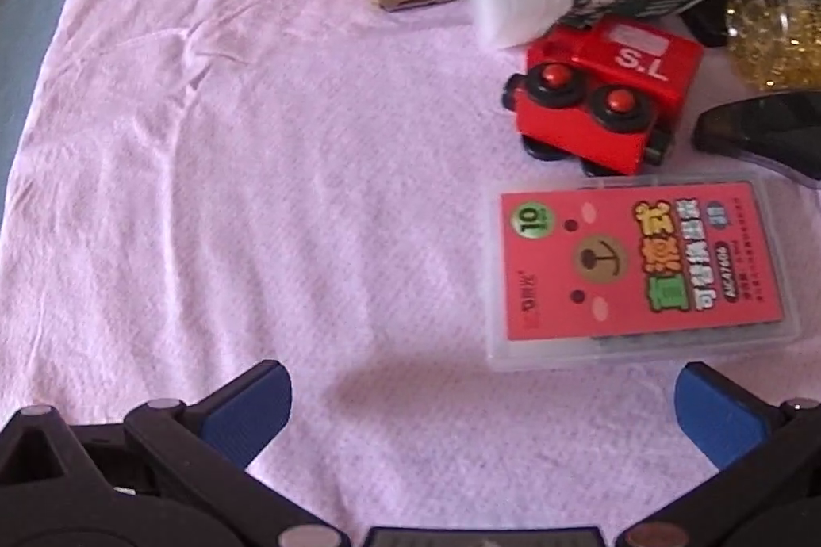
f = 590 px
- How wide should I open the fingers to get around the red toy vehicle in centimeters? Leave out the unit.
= 4.7
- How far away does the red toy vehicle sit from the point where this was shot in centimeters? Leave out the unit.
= 16.3
